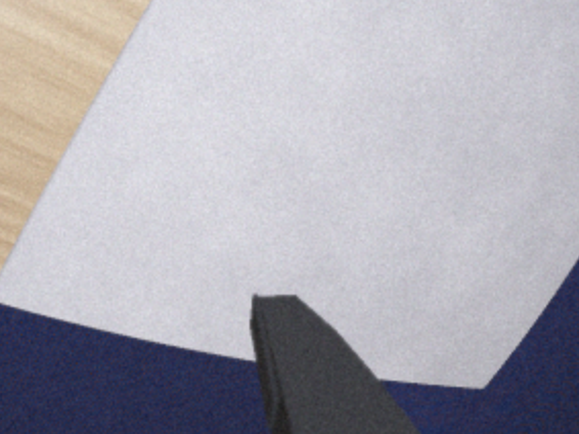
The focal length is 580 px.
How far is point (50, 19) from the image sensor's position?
0.184 m

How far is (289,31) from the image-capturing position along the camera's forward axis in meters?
0.227

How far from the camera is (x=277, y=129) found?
248 mm

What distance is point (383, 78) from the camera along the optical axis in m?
0.258

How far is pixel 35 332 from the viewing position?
97.6cm

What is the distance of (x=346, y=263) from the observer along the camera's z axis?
1.008 feet

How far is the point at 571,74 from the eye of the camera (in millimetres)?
316
